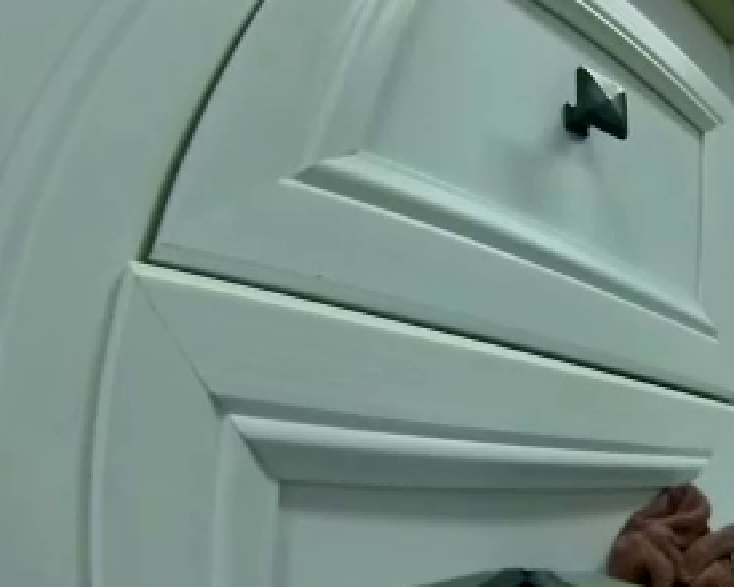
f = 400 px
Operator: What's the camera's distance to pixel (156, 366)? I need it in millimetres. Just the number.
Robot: 108
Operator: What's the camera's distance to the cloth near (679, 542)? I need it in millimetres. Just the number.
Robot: 108
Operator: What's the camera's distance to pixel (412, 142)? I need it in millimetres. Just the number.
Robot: 148
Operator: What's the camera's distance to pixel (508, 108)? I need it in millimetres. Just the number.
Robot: 164
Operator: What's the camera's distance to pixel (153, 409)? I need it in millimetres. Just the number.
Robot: 106
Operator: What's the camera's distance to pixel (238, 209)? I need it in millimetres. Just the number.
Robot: 125
